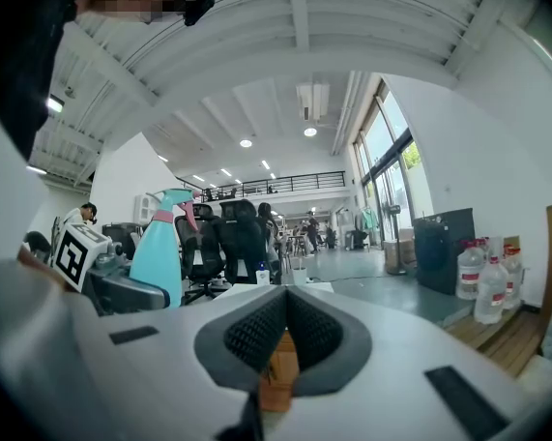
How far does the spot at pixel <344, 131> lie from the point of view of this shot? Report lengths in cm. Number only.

483.9

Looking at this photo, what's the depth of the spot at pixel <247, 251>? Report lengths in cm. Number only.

126.3

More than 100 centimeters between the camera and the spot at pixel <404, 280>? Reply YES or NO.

YES

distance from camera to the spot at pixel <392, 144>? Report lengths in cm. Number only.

281.7

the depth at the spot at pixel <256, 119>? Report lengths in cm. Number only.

530.9

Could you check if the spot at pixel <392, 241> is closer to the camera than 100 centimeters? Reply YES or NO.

NO

